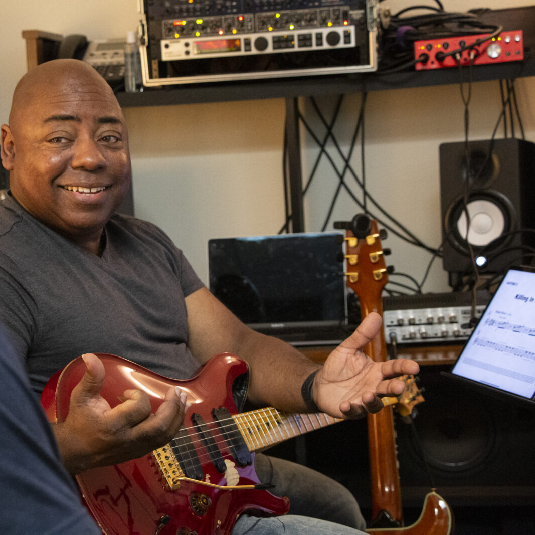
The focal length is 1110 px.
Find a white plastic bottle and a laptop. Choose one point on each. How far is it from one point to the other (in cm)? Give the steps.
White plastic bottle: pixel (132, 64), depth: about 243.2 cm
Laptop: pixel (283, 285), depth: about 231.5 cm
Offset in the image plane: about 57.4 cm
Depth offset = 243.2 - 231.5 = 11.7 cm
Distance = sqrt(offset in the image plane^2 + depth offset^2) = sqrt(57.4^2 + 11.7^2) = 58.6 cm
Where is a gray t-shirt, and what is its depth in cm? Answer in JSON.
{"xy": [81, 290], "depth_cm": 174.4}
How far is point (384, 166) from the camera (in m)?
2.634
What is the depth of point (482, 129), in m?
2.569
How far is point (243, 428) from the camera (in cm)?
176.6
